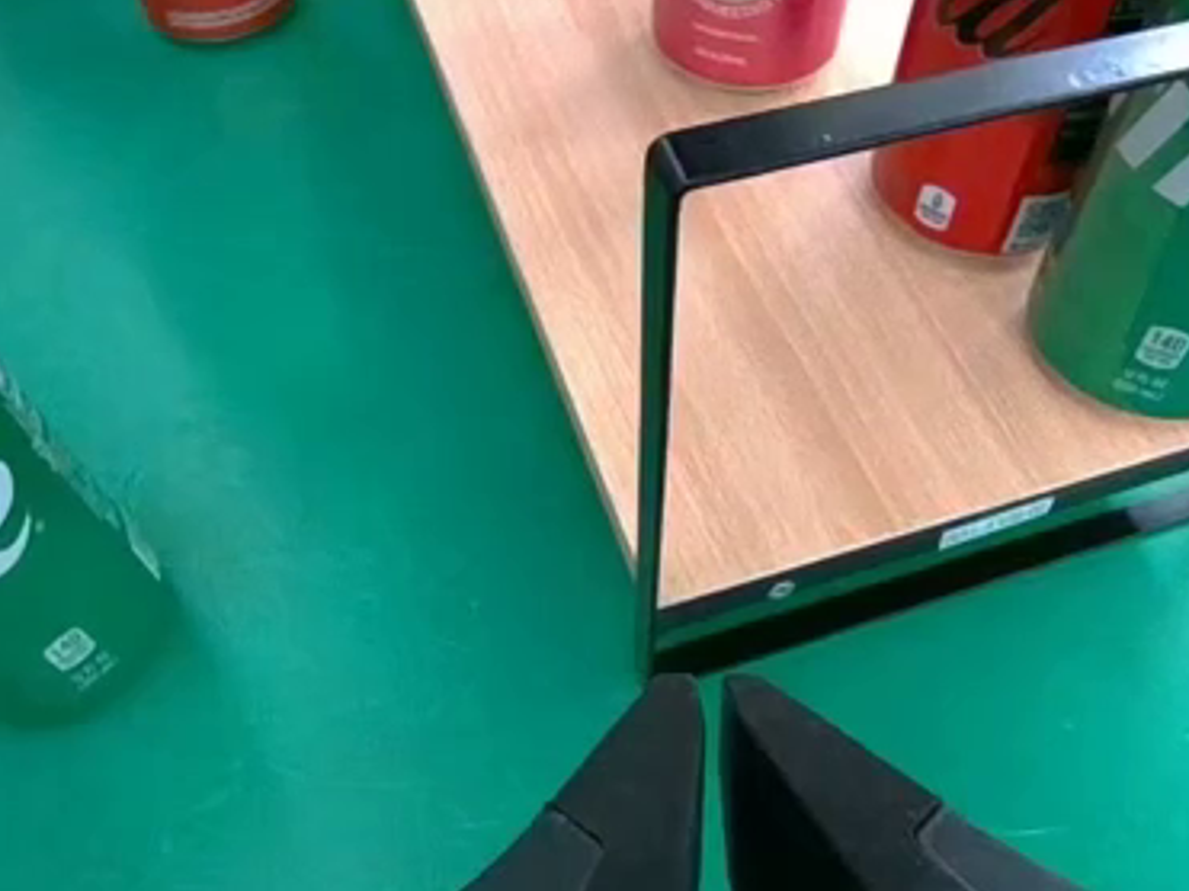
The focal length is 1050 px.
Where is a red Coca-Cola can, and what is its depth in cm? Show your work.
Pixel: (745, 30)
Edges: (655, 35), (838, 35)
Apparent span = 838 - 655 = 183 px
True span ≈ 6.0 cm
Depth = focal length · true span / apparent span = 1050 · 6.0 / 183 = 34.4 cm
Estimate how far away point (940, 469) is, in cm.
27.7
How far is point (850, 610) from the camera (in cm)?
30.2
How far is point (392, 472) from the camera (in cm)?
32.9
